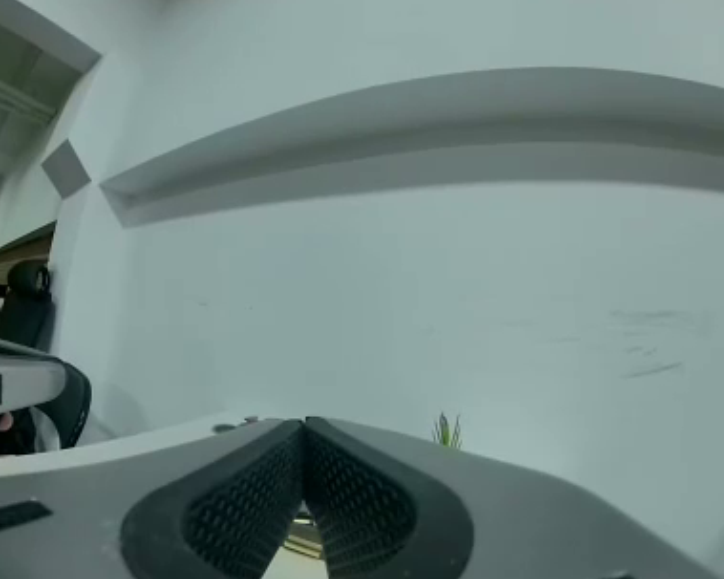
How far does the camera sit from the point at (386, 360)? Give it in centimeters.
59.5 centimeters or so.
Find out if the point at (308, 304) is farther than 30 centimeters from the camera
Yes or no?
Yes
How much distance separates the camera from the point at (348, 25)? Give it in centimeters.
Somewhere near 54.8 centimeters.
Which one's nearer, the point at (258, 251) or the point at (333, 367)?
Going with the point at (333, 367).
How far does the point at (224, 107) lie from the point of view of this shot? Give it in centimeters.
Around 62.9 centimeters.
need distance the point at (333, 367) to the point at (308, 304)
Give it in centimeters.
It's about 15.6 centimeters.
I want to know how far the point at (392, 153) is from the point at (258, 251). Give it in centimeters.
Looks like 42.3 centimeters.
